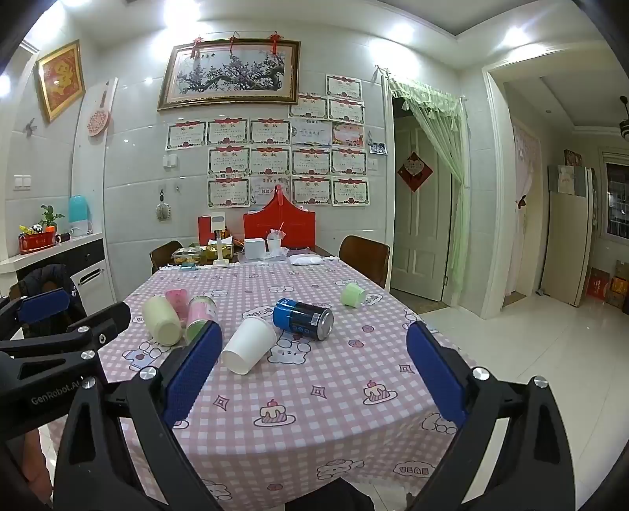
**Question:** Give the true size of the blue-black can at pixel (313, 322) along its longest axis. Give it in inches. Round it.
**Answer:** 5

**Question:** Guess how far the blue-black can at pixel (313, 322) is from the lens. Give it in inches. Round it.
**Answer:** 17

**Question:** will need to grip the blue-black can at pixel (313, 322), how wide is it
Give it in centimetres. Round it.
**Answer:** 6

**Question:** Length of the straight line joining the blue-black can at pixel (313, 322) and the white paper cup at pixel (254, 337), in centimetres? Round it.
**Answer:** 12

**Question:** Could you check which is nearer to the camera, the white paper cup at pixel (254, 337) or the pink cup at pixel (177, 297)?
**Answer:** white paper cup

